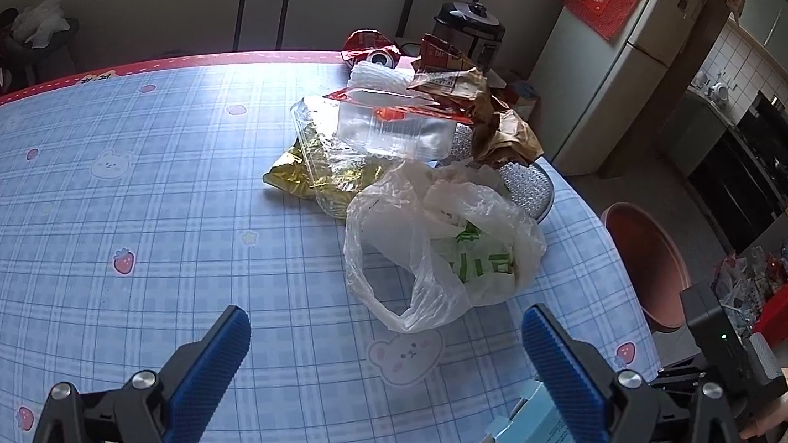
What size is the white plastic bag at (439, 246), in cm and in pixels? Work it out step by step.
Real span ≈ 13.9 cm
Edge pixels: (406, 161), (465, 311)
Span in pixels = √((465 - 406)² + (311 - 161)²) = 161 px
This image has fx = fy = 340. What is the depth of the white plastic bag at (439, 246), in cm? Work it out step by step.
Distance = focal length × real span / span in pixels = 340 × 13.9 / 161 = 29.4 cm
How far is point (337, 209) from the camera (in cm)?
32.0
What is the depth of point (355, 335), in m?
0.273
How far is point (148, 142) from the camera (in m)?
0.350
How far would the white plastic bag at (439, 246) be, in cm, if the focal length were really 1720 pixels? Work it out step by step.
Distance = focal length × real span / span in pixels = 1720 × 13.9 / 161 = 148.5 cm
